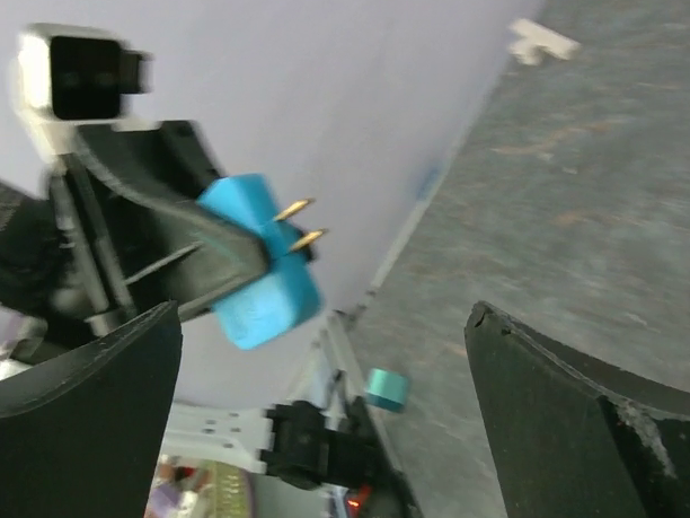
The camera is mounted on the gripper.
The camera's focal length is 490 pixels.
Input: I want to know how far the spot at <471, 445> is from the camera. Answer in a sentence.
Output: The camera is 49.0 centimeters from the spot at <471, 445>.
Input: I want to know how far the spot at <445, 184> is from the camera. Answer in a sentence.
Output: The camera is 71.3 centimeters from the spot at <445, 184>.
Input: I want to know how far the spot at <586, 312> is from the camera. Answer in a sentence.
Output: The camera is 43.1 centimeters from the spot at <586, 312>.
